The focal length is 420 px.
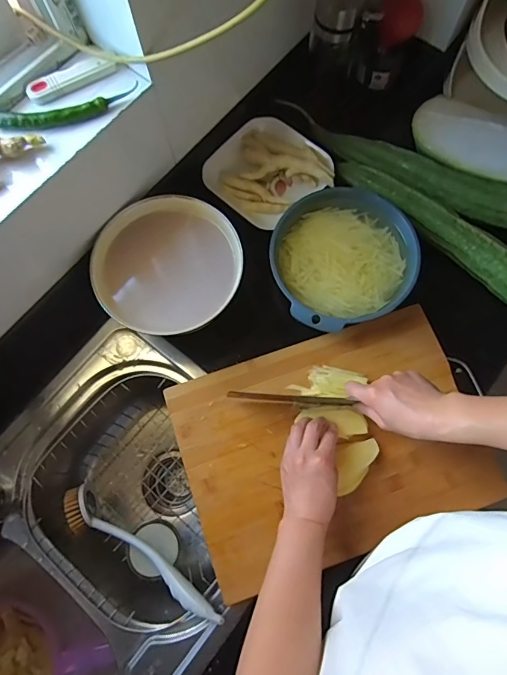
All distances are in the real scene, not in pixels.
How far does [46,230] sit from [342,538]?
1.956ft

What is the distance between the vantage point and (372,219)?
0.65 meters

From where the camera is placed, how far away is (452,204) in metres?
0.65

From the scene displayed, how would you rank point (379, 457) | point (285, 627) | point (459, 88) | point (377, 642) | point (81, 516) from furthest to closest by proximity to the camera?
point (459, 88) → point (81, 516) → point (379, 457) → point (285, 627) → point (377, 642)

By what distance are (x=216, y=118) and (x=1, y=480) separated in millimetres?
625

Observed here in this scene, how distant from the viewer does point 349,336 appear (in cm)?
61.8

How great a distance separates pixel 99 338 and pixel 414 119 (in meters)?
0.61

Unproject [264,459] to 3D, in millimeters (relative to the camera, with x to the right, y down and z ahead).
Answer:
(14, 165, 571)

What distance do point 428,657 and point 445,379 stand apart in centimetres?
40.1

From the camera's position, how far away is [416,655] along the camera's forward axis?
10.64 inches

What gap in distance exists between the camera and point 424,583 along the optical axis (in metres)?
0.34

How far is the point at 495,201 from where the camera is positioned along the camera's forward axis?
25.50 inches

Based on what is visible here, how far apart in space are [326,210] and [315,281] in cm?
12.2

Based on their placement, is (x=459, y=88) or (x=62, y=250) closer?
(x=62, y=250)

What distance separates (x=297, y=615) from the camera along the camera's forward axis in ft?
1.32

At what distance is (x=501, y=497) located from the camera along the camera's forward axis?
55.8 centimetres

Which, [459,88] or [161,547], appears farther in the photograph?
[459,88]

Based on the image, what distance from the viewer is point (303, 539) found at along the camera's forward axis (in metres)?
0.46

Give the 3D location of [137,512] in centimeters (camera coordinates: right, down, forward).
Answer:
(-20.1, 30.5, 73.5)

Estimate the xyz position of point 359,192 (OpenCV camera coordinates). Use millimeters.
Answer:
(162, -222, 645)

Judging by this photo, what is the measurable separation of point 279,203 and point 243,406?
0.33 metres

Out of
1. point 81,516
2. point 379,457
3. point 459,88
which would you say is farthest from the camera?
point 459,88
